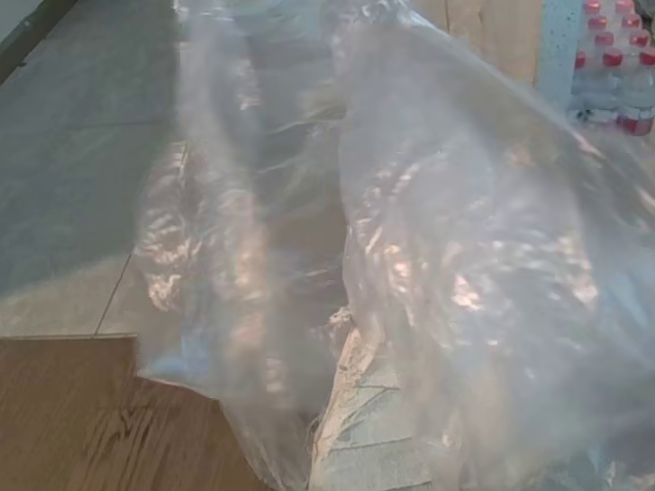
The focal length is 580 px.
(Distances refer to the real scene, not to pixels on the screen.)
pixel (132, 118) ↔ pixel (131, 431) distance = 34 inches.
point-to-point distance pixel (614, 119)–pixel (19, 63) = 64 inches.
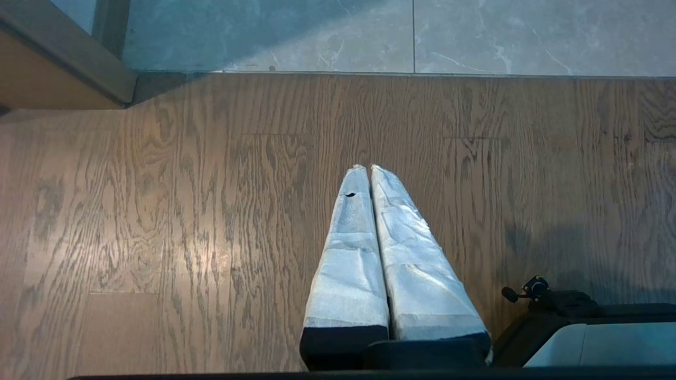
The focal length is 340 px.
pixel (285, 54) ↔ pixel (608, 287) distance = 30 inches.
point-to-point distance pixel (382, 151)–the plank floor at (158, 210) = 17 inches.
